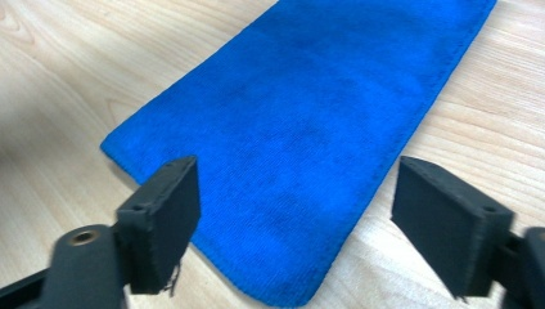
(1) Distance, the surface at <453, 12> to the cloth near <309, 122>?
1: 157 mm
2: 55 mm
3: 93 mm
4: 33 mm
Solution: 1: 157 mm
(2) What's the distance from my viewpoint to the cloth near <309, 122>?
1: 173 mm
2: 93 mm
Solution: 1: 173 mm
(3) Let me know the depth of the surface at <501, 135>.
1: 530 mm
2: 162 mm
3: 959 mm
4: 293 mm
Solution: 2: 162 mm
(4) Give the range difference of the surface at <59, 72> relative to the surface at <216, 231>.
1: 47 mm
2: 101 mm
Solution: 2: 101 mm
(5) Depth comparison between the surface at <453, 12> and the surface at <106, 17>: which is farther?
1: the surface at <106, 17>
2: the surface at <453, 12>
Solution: 1: the surface at <106, 17>
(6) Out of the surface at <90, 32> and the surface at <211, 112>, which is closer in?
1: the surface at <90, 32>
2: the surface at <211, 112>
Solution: 2: the surface at <211, 112>
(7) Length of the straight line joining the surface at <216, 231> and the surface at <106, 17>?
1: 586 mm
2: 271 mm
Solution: 2: 271 mm
